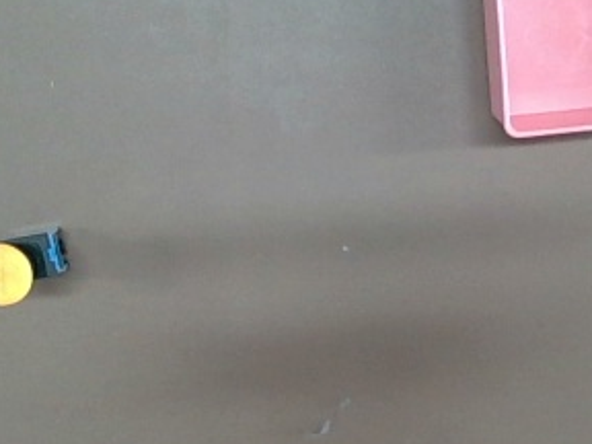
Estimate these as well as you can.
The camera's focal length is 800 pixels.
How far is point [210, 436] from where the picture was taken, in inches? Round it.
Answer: That's 23 inches.
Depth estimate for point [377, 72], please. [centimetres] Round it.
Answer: The depth is 54 centimetres.
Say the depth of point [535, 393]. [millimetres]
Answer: That's 575 millimetres.
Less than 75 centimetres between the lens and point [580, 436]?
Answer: Yes.
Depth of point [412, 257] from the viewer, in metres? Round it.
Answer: Approximately 0.56 metres.
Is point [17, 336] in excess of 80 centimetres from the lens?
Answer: No.
